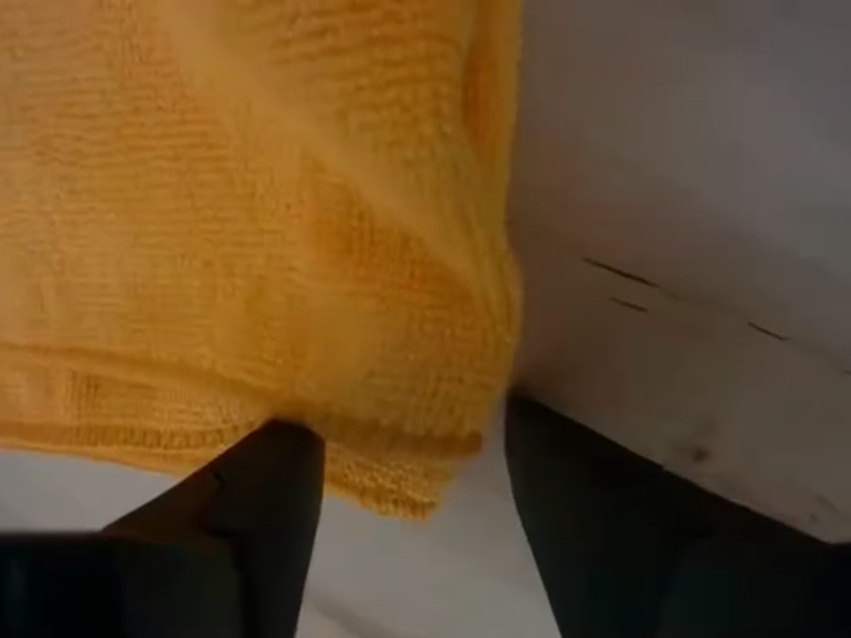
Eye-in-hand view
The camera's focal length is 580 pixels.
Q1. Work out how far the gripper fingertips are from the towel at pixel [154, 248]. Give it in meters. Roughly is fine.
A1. About 0.06 m straight-line.

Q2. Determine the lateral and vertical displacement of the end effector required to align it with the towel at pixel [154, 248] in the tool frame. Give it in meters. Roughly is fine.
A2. Move the gripper 0.05 m left and 0.03 m up.

